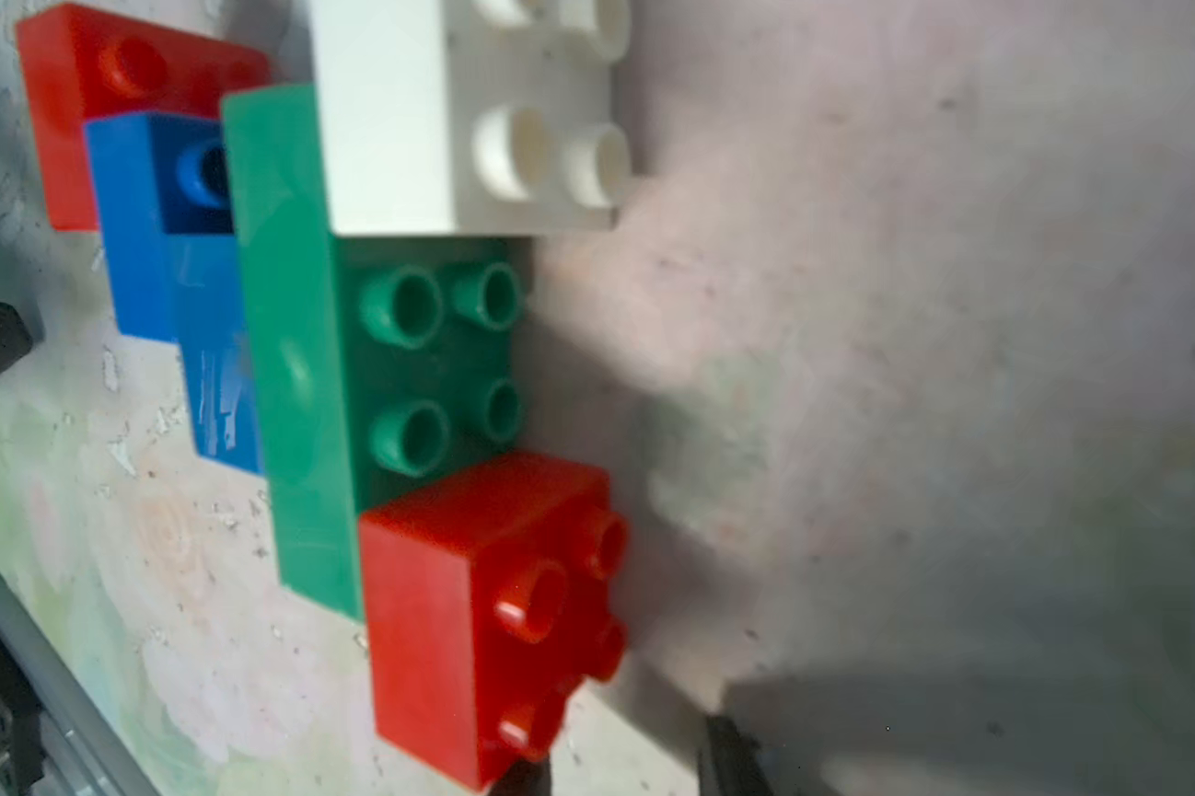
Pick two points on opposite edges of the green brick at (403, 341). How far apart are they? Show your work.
Real size ≈ 3.6 cm
Edge pixels: (252, 360), (510, 329)
Size in pixels = √((510 − 252)² + (360 − 329)²) = 260 px
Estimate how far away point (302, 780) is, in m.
0.166
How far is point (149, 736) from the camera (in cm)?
21.8
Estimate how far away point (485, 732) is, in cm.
7.5
